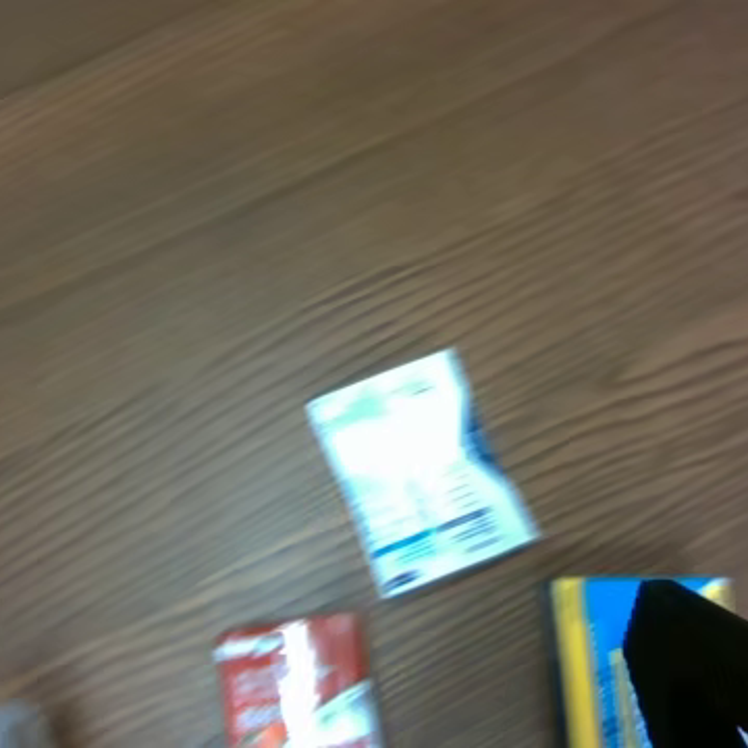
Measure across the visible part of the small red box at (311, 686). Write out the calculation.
Real size ≈ 7.1 cm
Endpoints: (225, 699), (369, 678)
Size in the image = √((369 - 225)² + (699 - 678)²) = 146 px
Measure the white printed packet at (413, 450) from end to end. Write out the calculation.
Real size ≈ 10.7 cm
Endpoints: (383, 373), (461, 568)
Size in the image = √((461 - 383)² + (568 - 373)²) = 210 px
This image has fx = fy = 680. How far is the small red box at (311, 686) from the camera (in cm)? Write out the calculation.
Distance = focal length × real size / size in the image = 680 × 7.1 / 146 = 33.1 cm
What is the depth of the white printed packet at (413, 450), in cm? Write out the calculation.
Distance = focal length × real size / size in the image = 680 × 10.7 / 210 = 34.6 cm
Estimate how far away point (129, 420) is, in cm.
40.5
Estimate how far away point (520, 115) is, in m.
0.444
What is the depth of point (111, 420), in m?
0.406
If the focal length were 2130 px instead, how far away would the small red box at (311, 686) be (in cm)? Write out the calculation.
Distance = focal length × real size / size in the image = 2130 × 7.1 / 146 = 103.6 cm
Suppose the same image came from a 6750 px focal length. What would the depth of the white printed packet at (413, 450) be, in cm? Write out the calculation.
Distance = focal length × real size / size in the image = 6750 × 10.7 / 210 = 343.9 cm
